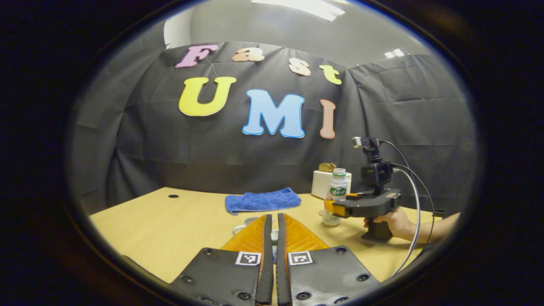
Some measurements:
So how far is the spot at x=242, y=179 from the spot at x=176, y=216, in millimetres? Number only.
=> 438
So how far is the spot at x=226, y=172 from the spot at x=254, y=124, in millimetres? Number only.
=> 351
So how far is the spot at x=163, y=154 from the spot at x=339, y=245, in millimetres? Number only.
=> 945
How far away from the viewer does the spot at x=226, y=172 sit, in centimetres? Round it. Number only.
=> 71
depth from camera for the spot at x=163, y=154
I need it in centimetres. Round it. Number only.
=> 61
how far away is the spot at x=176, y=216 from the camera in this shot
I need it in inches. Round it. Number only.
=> 14
